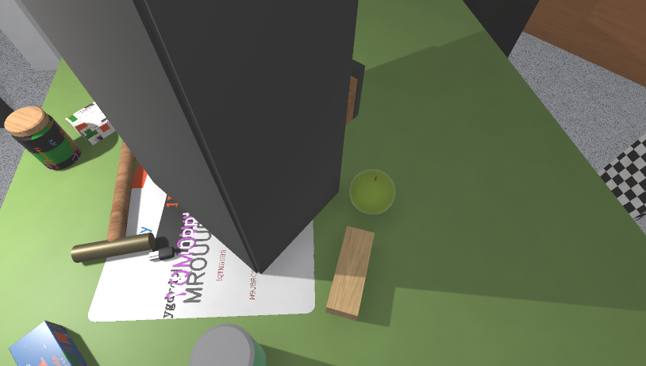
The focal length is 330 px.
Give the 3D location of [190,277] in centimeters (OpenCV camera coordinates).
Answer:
(-20.0, 14.4, 50.8)

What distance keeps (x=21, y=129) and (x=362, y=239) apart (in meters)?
0.562

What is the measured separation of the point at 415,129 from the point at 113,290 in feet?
1.972

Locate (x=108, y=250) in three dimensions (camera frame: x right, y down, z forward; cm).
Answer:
(-32.4, 10.2, 50.5)

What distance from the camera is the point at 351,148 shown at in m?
0.653

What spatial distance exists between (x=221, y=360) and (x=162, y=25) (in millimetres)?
310

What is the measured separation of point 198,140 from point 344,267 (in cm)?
30.6

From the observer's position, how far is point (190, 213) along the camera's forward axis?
0.560m

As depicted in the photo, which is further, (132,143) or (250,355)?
(132,143)

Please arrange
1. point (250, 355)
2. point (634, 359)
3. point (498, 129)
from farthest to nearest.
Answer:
1. point (498, 129)
2. point (634, 359)
3. point (250, 355)

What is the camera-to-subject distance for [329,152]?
0.462m

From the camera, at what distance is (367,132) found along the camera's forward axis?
2.225 ft

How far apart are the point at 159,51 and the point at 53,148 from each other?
1.734ft

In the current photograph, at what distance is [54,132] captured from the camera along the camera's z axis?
22.25 inches

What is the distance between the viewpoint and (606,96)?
190.1 cm

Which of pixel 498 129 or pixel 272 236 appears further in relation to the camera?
pixel 498 129

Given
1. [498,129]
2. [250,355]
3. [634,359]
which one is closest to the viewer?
[250,355]

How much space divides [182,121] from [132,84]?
0.064 m

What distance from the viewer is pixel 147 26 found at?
0.180m

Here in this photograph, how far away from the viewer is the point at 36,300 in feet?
1.595

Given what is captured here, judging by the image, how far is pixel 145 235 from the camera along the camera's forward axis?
0.517 metres

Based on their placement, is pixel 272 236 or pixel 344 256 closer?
pixel 272 236

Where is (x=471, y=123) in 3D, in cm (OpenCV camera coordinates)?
(31.3, -12.5, 69.6)
